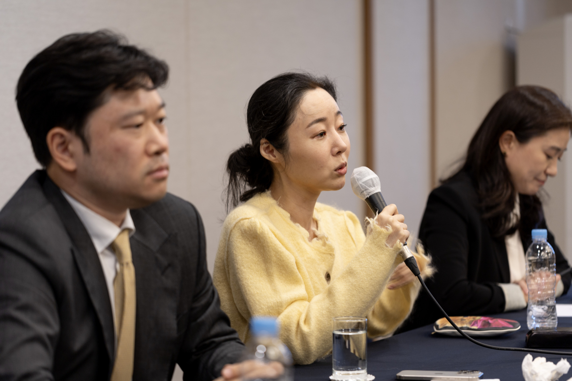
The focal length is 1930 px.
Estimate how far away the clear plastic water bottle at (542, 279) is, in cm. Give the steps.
Edge pixels: (541, 229), (543, 327)
True size ≈ 19.0 cm
Size in the image = √((543 - 541)² + (327 - 229)²) = 98 px
Distance = focal length · true size / size in the image = 1930 · 19.0 / 98 = 374.2 cm
